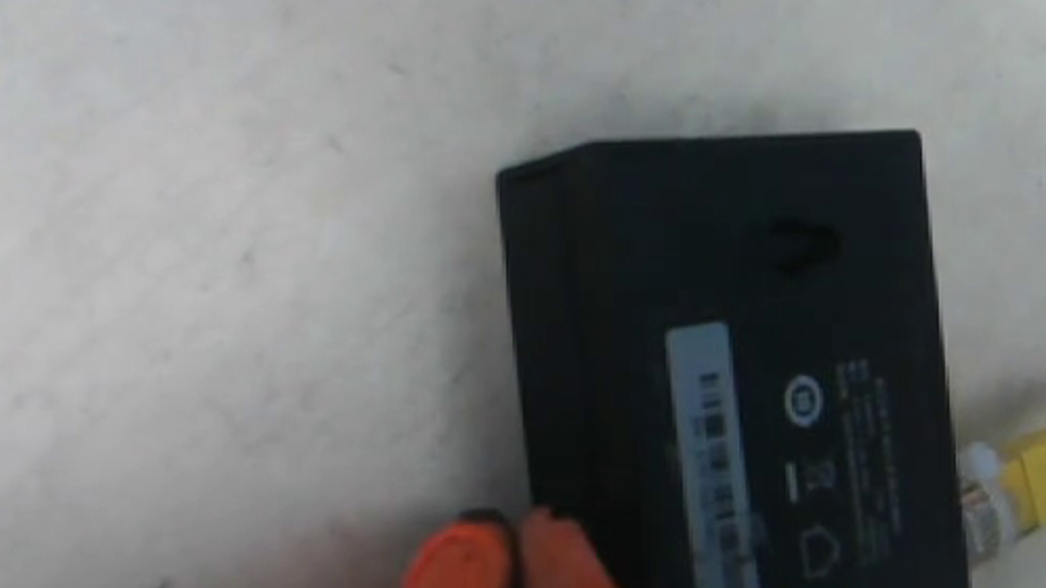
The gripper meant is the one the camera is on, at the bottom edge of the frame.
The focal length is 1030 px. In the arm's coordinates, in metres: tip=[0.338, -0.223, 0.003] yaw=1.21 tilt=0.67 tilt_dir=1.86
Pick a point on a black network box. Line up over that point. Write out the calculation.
Black network box: at (746, 460)
Where the gripper would land: (468, 565)
Gap right in the picture ~ 0.023 m
Gap up in the picture ~ 0.014 m
Picture right, in the arm's axes = (cos(yaw), sin(yaw)) = (cos(1.21), sin(1.21)) = (0.353, 0.936)
Picture up, in the arm's axes = (-sin(yaw), cos(yaw)) = (-0.936, 0.353)
Move = gap right * picture right + gap up * picture up = 0.023 * (0.353, 0.936) + 0.014 * (-0.936, 0.353) = (-0.005, 0.026) m
Target = tip + move = (0.338, -0.223) + (-0.005, 0.026) = (0.333, -0.197) m
Distance to move = sqrt((-0.005)**2 + 0.026**2) = 0.026 m
Lined up before the move (within 0.02 m)? 0.026 >= 0.02, so no
